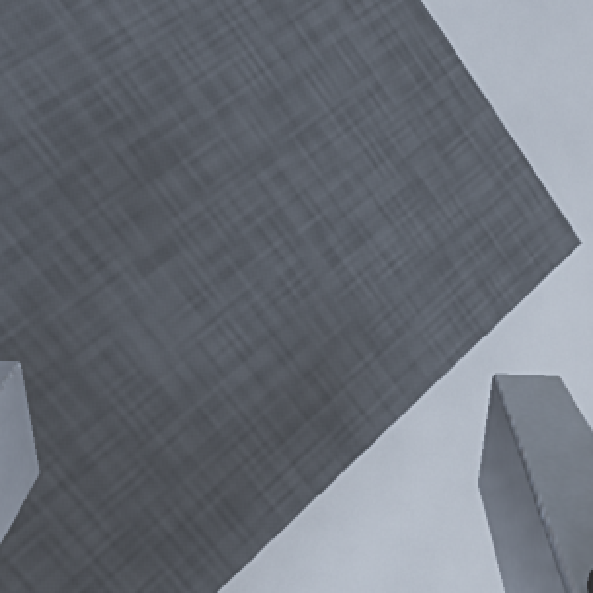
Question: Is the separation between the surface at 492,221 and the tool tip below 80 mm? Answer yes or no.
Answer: no

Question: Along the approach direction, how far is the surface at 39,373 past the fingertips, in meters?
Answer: Close to 0.092 m.

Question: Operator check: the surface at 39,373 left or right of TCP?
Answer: Pretty sure it's left.

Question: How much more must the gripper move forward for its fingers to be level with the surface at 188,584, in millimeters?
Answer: 75 mm in the pointing direction.

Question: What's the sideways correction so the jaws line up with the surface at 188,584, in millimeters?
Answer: 33 mm to the left, more or less.

